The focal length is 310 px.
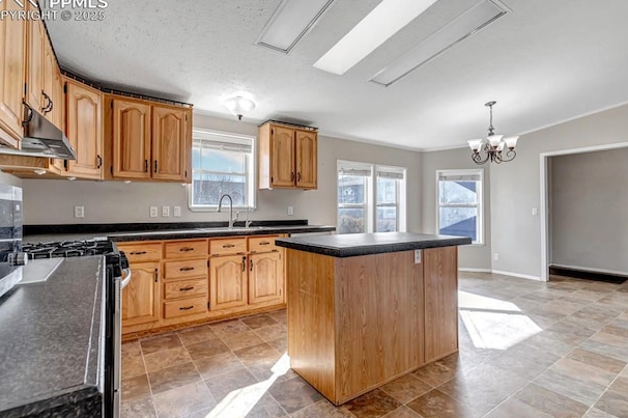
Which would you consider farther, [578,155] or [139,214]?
[578,155]

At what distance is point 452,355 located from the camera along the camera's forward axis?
258 centimetres

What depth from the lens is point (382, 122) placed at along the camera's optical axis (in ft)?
14.9

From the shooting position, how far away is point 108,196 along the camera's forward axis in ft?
10.5

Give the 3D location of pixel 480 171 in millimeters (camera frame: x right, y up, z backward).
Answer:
(3058, 689, -5756)

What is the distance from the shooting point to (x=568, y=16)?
242 cm

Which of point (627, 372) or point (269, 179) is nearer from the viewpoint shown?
point (627, 372)

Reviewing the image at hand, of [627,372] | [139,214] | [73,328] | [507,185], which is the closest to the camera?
[73,328]

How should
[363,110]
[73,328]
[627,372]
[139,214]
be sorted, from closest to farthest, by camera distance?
1. [73,328]
2. [627,372]
3. [139,214]
4. [363,110]

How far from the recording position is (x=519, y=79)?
343cm

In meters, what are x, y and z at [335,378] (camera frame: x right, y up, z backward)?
(0.13, -1.03, -1.91)

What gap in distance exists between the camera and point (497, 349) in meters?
2.69

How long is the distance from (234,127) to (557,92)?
408 centimetres

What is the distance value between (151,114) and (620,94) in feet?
18.8

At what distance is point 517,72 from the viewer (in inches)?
128

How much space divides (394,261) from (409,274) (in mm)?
200

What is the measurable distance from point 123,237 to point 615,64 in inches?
206

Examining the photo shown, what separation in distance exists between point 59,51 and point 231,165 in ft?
6.63

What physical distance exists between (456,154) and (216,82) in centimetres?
468

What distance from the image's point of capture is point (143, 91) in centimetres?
314

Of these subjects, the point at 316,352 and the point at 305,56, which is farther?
the point at 305,56

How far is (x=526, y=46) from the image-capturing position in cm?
278

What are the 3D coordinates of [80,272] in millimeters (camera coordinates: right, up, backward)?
(-1073, -290, -1412)
